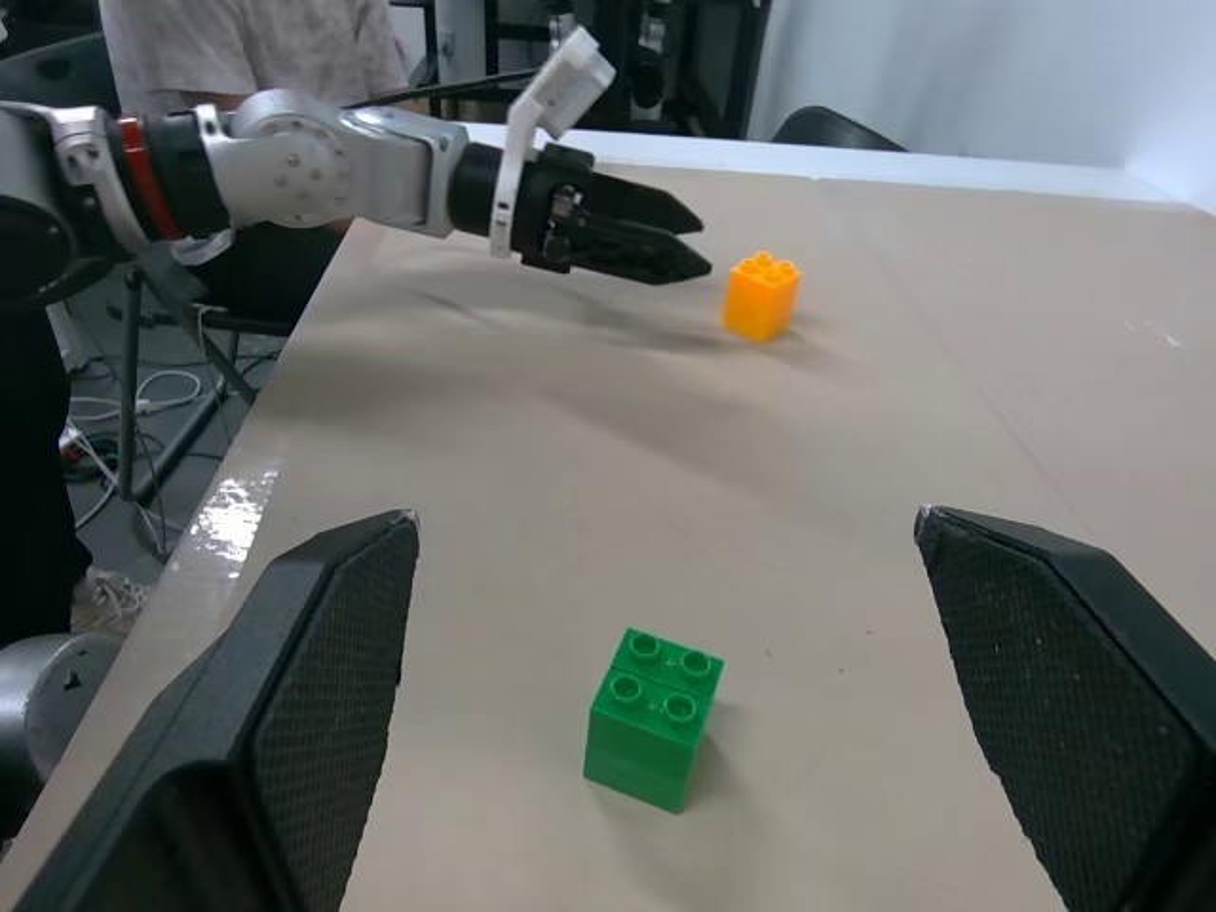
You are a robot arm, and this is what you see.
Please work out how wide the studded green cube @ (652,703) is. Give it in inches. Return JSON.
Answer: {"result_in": 1.2}
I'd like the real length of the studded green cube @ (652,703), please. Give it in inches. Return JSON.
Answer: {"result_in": 1.8}
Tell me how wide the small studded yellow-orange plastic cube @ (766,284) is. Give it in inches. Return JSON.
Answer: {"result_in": 1.6}
